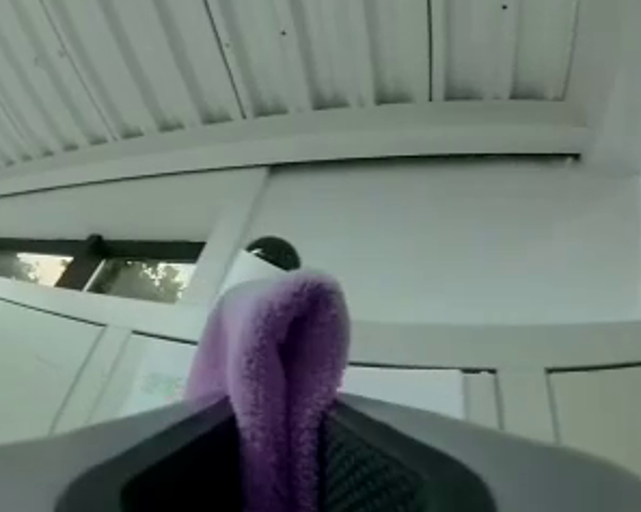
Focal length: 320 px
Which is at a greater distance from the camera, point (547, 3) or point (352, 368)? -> point (547, 3)
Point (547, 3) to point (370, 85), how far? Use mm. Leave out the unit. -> 648
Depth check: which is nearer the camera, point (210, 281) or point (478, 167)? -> point (210, 281)
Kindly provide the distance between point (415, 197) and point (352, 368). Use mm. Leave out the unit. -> 862
